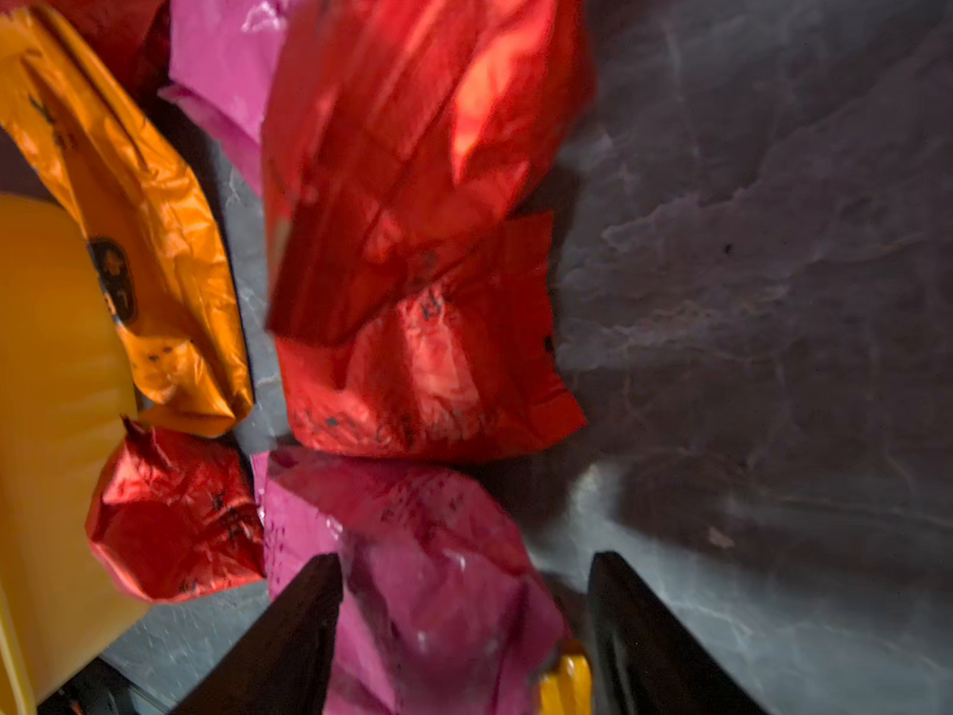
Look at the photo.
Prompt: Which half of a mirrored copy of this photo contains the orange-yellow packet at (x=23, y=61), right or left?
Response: Right.

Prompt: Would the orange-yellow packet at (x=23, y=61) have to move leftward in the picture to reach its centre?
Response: No.

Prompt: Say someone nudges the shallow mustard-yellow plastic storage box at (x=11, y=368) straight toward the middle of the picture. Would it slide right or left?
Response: Right.

